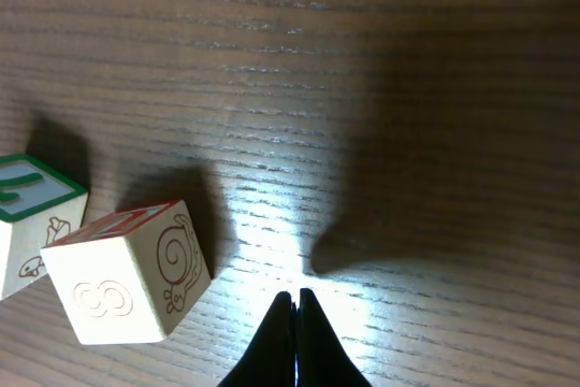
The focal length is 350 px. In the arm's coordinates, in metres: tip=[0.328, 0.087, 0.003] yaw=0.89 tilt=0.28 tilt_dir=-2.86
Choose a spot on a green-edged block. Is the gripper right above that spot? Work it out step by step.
Green-edged block: pixel (9, 184)
Going straight down, the gripper lands at: (300, 290)
Offset right in the image ~ -0.088 m
Offset up in the image ~ 0.033 m
Image right, in the arm's axes = (cos(yaw), sin(yaw)) = (cos(0.89), sin(0.89)) = (0.629, 0.777)
Image up, in the arm's axes = (-sin(yaw), cos(yaw)) = (-0.777, 0.629)
Move = offset right * image right + offset up * image up = -0.088 * (0.629, 0.777) + 0.033 * (-0.777, 0.629) = (-0.081, -0.048) m
Target = tip + move = (0.328, 0.087) + (-0.081, -0.048) = (0.247, 0.039) m
Distance to move = sqrt((-0.081)**2 + (-0.048)**2) = 0.094 m
Lined up (within 0.02 m)? 0.094 >= 0.02, so no
